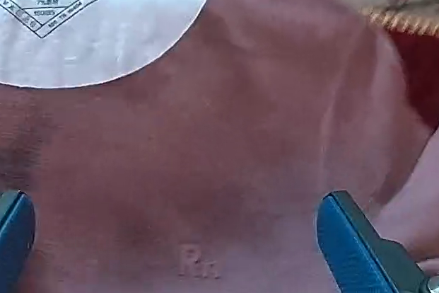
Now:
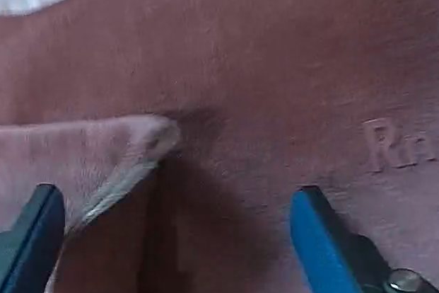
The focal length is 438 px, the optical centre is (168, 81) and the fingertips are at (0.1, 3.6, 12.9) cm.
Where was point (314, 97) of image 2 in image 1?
[156, 220]
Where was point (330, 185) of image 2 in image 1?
[150, 273]
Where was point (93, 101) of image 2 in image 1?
[7, 166]
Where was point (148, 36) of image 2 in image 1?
[69, 143]
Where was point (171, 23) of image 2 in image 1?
[88, 143]
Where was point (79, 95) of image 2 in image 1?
out of view
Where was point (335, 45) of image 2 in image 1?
[180, 195]
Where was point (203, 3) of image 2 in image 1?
[113, 141]
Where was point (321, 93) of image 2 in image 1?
[161, 219]
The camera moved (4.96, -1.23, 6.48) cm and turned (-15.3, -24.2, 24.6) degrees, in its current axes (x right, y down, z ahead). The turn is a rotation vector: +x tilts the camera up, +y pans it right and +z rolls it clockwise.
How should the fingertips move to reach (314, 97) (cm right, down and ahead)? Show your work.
In image 1: (156, 220)
Lens distortion: small
Without the rotation = (156, 220) rotated by (15.3, 24.2, -24.6) degrees = (381, 59)
Disparity in x = 381 − 314 = 67 px
Pixels from centre = 381 − 168 = 213 px
Depth = (focal length × move right − pixels from centre × move ahead) / disparity = (438 × 4.96 − 213 × 6.48) / 67 = (2172.48 − 1380.24) / 67 = 792.24 / 67 = 11.8 cm
Right of the camera ≈ 4.1 cm
Down from the camera ≈ 0.4 cm
Offset = (right, down, depth) − fingertips = (4.1, 0.4, 11.8) − (0.1, 3.6, 12.9) = (4.0, -3.2, -1.1) cm
Between the fingers? no
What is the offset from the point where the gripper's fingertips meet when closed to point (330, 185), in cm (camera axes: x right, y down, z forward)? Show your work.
In image 1: (150, 273)
Lens distortion: too large to triangulate
Depth by eye ≈ 11.9 cm
Right of the camera ≈ 4.7 cm
Down from the camera ≈ 3.0 cm
Offset = (right, down, depth) − fingertips = (4.7, 3.0, 11.9) − (0.1, 3.6, 12.9) = (4.6, -0.6, -1.0) cm
Between the fingers? maybe
